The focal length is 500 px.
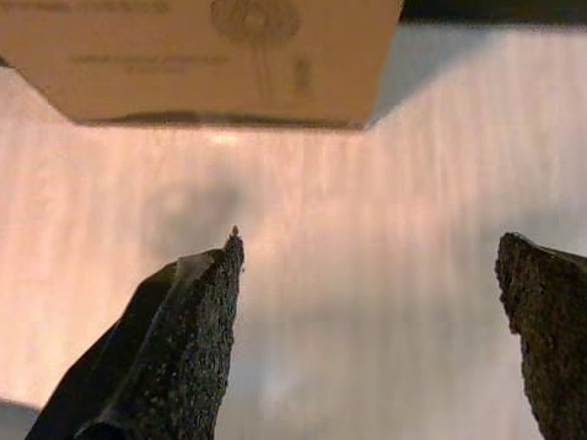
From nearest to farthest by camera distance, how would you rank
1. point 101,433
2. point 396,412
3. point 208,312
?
point 101,433, point 208,312, point 396,412

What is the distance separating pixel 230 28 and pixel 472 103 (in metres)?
0.405

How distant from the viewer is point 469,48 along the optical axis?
2.504ft

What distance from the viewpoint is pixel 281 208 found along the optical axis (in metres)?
0.716

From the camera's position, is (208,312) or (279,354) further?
(279,354)

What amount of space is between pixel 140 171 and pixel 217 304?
691 millimetres

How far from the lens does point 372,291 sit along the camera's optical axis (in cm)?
67.3

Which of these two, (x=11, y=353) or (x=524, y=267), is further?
(x=11, y=353)

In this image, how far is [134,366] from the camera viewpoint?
0.068m

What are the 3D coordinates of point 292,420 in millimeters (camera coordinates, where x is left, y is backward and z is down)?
(0, -643, 257)

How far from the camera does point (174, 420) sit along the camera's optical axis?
7.1cm

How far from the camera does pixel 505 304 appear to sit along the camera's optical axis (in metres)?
0.107

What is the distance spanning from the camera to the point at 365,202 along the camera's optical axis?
27.85 inches

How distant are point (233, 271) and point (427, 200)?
62.9cm

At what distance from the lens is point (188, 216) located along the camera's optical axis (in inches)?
28.44

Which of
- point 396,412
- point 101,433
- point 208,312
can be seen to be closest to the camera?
point 101,433

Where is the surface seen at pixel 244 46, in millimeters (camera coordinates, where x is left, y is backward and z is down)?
(50, -534, -183)

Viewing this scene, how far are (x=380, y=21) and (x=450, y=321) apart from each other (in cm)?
38.8

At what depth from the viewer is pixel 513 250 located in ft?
0.335

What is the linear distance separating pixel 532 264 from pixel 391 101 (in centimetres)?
68.9

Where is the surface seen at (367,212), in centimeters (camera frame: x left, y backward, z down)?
(-10.6, -70.3, -1.0)

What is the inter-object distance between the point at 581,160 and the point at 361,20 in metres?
0.427

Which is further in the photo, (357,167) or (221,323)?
(357,167)
